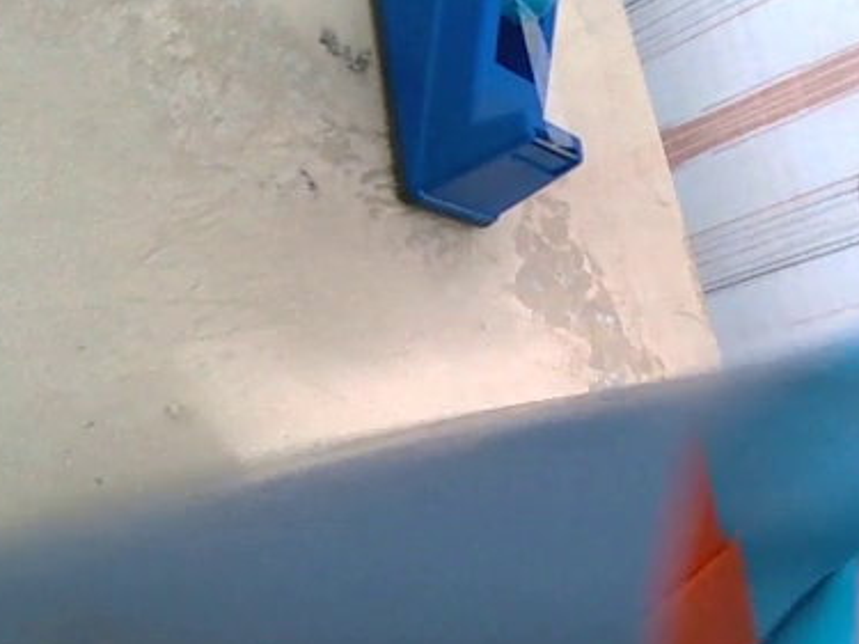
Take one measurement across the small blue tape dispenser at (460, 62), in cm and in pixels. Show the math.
Real span ~ 7.5 cm
Edge pixels: (384, 70), (551, 54)
Apparent span = sqrt((551 - 384)**2 + (70 - 54)**2) = 168 px
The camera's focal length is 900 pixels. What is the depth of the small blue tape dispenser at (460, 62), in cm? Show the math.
Distance = focal length * real span / apparent span = 900 * 7.5 / 168 = 40.2 cm
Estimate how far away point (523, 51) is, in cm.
38.6
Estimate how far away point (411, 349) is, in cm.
38.2
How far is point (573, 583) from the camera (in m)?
0.084
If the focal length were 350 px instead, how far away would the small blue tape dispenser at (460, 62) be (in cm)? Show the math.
Distance = focal length * real span / apparent span = 350 * 7.5 / 168 = 15.6 cm
